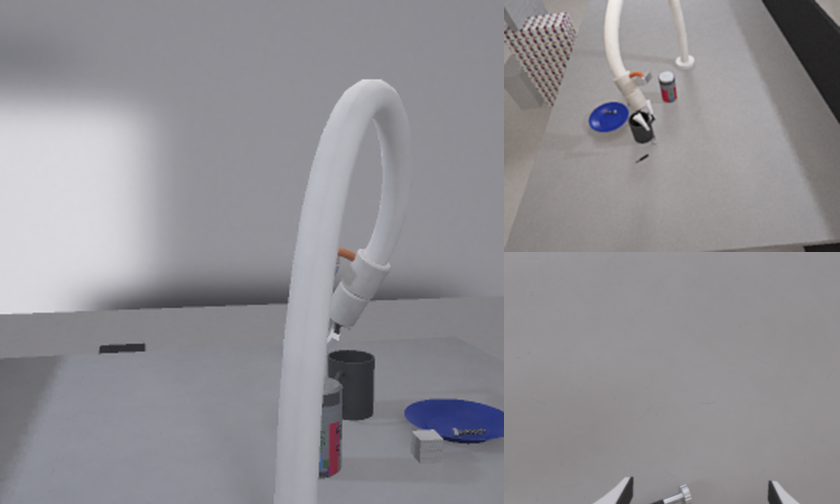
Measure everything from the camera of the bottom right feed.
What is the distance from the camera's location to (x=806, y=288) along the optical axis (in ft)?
1.118

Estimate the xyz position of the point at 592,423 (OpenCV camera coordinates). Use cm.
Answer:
(-5.7, 3.3, 25.1)

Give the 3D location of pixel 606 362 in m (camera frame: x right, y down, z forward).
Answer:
(-0.050, -0.012, 0.269)

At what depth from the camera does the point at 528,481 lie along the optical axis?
9.05 inches

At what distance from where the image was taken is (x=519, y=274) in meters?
0.281

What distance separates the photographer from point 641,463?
0.247 meters

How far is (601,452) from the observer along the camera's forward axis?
245 millimetres

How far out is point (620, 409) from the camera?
0.258 m

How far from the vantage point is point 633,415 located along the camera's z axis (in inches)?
10.18

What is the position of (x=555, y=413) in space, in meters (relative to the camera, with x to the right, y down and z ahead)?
(-0.082, 0.025, 0.248)

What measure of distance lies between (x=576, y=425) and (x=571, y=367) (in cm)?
4.4

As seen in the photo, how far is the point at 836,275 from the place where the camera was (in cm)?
35.7

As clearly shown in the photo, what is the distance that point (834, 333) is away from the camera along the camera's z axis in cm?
32.8
